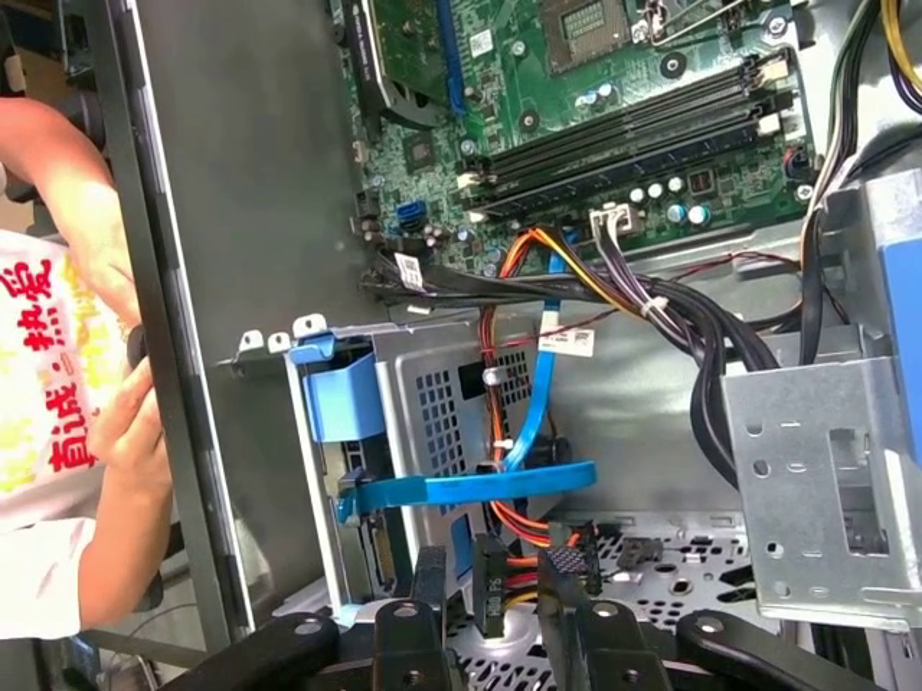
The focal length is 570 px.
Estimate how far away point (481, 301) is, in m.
0.27
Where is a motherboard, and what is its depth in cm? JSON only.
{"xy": [507, 115], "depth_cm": 31.2}
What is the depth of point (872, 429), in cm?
12.3
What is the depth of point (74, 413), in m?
0.65
